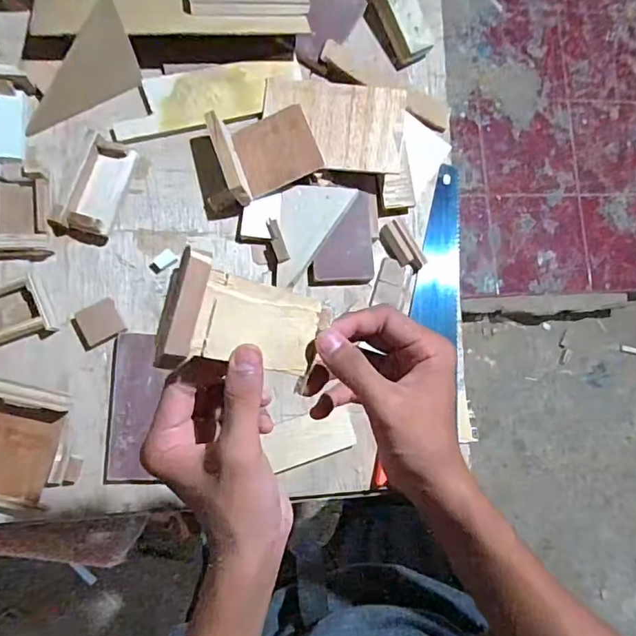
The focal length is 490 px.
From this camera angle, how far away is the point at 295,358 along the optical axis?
1.013ft

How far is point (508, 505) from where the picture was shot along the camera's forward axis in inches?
57.20

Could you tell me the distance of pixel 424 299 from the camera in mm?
760

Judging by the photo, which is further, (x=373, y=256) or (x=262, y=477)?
(x=373, y=256)

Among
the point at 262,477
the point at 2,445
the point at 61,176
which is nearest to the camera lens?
the point at 262,477

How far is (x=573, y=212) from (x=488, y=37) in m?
0.602

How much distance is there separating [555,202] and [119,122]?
4.153ft

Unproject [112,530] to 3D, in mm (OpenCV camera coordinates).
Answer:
(-312, 325, 747)

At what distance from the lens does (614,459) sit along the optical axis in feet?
4.931

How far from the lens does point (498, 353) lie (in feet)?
4.918

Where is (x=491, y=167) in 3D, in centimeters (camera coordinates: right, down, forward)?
(52.1, -44.7, 149.1)

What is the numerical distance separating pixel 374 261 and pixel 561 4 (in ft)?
4.784

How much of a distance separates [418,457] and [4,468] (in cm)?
57.0

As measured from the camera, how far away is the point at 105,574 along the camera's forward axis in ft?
4.248

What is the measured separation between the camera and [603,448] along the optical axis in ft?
4.942

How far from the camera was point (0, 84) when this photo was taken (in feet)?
2.293

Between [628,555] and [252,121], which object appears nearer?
[252,121]

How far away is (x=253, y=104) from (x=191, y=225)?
20.3 centimetres

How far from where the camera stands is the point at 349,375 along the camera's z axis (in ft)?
0.969

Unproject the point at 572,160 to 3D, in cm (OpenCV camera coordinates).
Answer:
(79.3, -48.6, 154.2)

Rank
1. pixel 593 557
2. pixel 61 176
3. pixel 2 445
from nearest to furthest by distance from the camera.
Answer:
pixel 2 445 → pixel 61 176 → pixel 593 557

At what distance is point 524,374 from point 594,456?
0.342 metres

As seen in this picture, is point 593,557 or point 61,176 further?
point 593,557
